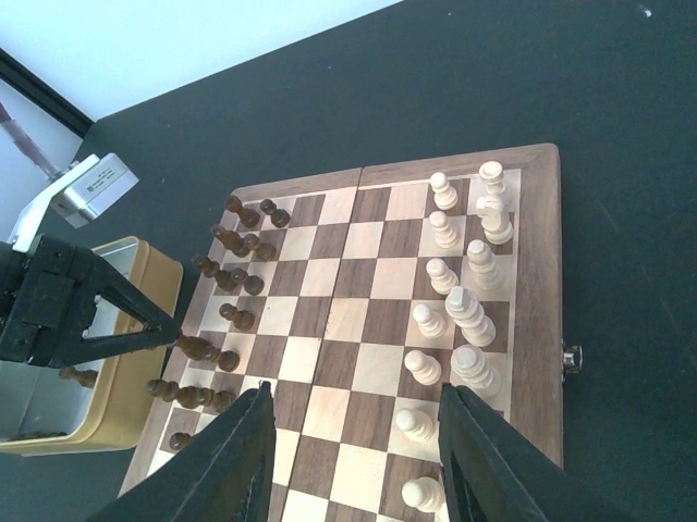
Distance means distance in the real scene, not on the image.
* **the spot at (453, 431) to the spot at (35, 175) straight line:** 86.5 cm.
* **distance from camera to the spot at (35, 175):** 72.3 cm.
* **excess range of the spot at (199, 168) relative to the spot at (137, 240):** 12.2 cm.
* **the spot at (141, 223) depth beyond the spot at (453, 431):** 43.0 cm.
* **the spot at (284, 355) distance to camera:** 29.6 cm.
